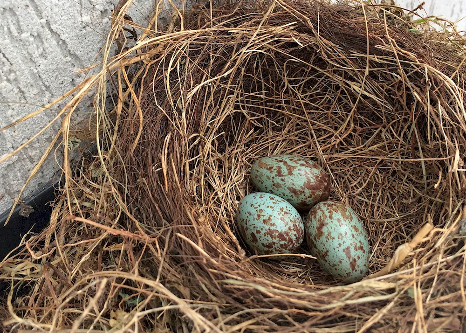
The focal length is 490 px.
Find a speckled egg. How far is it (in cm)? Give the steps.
Location: (338, 240)
Endpoints: (319, 203), (358, 280)
Apparent size = √((358 − 319)² + (280 − 203)²) = 86 px
True size ≈ 2.8 cm
Depth = focal length × true size / apparent size = 490 × 2.8 / 86 = 16.0 cm
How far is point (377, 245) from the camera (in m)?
0.168
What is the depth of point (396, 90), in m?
0.171
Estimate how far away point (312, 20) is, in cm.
17.3
